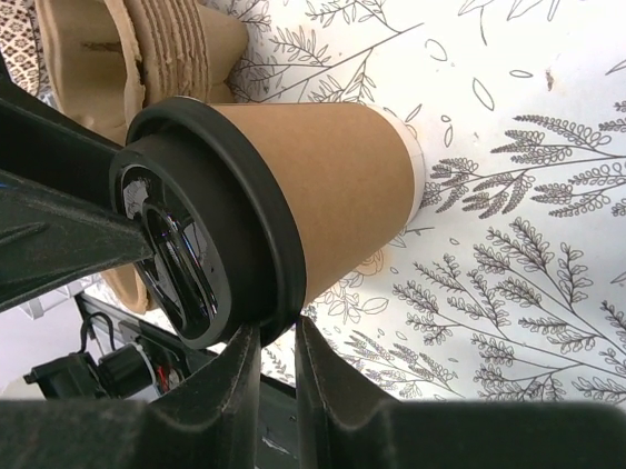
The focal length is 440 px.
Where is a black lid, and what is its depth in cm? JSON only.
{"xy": [190, 178], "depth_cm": 11.9}
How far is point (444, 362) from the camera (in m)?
0.21
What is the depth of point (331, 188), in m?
0.14
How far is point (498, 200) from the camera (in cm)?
16.4
